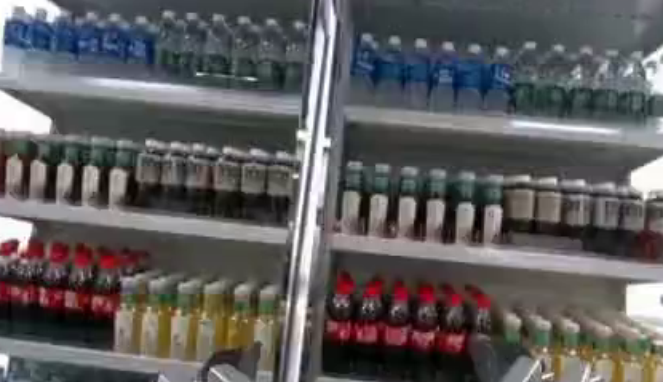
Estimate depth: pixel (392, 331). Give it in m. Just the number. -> 1.30
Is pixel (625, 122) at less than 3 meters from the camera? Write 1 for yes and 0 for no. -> 1
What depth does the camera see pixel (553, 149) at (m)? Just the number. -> 1.50
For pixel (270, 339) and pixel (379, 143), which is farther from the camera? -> pixel (379, 143)
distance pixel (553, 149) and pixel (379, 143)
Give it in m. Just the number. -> 0.50
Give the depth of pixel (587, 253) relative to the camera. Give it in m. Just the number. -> 1.34
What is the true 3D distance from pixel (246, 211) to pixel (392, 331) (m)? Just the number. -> 0.50
